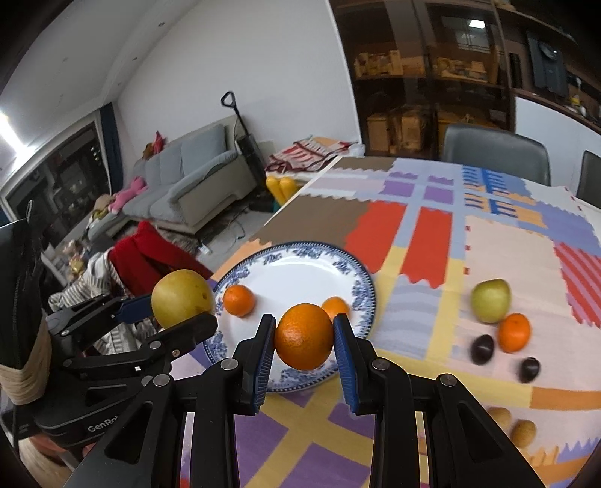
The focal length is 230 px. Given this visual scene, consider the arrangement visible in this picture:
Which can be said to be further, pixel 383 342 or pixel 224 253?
pixel 224 253

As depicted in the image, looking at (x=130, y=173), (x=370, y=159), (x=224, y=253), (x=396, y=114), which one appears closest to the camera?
(x=370, y=159)

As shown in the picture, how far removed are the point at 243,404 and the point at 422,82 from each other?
138.2 cm

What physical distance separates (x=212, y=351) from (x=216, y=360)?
1.4 centimetres

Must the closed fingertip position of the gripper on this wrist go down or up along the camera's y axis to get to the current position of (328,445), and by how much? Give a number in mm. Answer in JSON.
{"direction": "down", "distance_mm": 128}

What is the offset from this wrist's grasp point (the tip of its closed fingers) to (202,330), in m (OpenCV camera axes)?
(-0.069, 0.011, 0.010)

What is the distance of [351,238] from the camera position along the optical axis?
1.163 ft

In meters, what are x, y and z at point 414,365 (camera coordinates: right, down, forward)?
(0.107, 0.104, 0.191)

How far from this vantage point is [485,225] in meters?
0.30

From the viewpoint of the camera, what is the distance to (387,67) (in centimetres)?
84.8

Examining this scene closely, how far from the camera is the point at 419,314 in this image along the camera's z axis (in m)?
0.23

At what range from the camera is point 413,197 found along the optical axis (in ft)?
1.33

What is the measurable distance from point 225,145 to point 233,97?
564mm

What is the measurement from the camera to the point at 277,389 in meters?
0.20

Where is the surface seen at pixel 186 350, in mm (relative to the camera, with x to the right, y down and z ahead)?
(-73, 57, 123)

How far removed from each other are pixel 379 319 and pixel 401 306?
3.1cm

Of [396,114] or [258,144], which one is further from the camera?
[258,144]

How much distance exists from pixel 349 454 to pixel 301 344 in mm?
141

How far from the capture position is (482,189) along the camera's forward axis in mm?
379

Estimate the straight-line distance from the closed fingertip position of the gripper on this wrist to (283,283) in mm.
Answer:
184

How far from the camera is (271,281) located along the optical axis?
31.8 cm

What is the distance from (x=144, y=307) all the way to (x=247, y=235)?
5.669 ft

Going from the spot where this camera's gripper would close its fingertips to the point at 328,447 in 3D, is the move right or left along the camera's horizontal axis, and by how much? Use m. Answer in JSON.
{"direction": "right", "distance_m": 0.021}

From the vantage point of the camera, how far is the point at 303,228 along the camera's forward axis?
1.332ft

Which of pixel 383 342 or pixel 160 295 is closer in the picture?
pixel 160 295

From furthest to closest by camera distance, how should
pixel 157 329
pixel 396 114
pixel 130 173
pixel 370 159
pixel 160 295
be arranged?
pixel 130 173, pixel 396 114, pixel 370 159, pixel 157 329, pixel 160 295

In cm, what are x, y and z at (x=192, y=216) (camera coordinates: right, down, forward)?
(-90.5, -34.4, 170.0)
